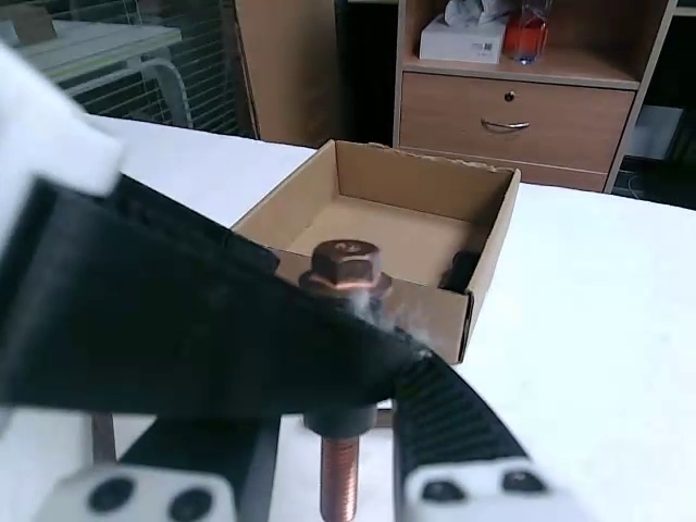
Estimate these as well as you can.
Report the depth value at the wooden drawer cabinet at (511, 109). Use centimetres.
about 106.4 centimetres
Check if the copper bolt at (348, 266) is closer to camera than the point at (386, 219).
yes
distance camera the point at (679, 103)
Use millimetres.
about 1509 millimetres
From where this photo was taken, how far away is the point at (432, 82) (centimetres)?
about 109.3 centimetres
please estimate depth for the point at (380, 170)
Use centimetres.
about 39.4 centimetres
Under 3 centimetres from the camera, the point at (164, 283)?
no
